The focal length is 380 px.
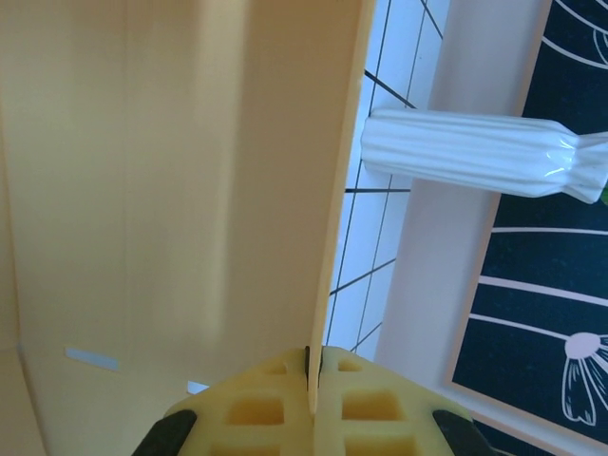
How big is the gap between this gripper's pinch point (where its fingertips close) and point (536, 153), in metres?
0.26

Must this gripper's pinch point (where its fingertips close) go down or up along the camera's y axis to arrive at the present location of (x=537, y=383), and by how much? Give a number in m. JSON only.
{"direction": "down", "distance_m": 0.171}

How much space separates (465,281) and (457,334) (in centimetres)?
8.1

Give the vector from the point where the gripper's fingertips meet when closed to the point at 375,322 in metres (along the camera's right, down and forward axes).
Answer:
(0.099, 0.093, 0.436)

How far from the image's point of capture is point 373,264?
45.5cm

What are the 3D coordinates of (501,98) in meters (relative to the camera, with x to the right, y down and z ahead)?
(0.260, -0.176, 0.491)

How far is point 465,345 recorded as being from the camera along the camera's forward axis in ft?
1.78

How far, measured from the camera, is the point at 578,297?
0.47 m

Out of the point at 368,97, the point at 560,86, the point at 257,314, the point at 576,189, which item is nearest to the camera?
the point at 257,314

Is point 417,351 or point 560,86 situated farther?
point 417,351

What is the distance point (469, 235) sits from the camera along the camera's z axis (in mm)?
526

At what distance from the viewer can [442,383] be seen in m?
0.56

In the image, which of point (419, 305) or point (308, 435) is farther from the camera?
point (419, 305)

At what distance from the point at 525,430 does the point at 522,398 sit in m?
0.05

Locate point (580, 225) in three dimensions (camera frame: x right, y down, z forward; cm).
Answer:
(34.6, -0.8, 46.4)

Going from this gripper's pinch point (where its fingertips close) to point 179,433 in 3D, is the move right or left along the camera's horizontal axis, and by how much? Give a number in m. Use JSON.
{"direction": "left", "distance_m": 0.021}

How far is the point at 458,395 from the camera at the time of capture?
55.5 centimetres

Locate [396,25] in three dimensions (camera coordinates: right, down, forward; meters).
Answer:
(0.086, -0.190, 0.343)

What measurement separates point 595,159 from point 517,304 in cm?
30.4

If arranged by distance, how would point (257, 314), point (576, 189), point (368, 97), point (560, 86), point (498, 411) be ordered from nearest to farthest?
point (257, 314)
point (576, 189)
point (368, 97)
point (560, 86)
point (498, 411)

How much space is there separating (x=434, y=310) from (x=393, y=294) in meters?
0.06

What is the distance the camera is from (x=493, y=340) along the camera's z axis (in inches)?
20.66

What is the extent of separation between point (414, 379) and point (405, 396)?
1.894ft

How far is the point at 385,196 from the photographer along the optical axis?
1.419 ft

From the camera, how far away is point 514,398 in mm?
519

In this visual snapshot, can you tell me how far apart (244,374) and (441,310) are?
53.2 cm
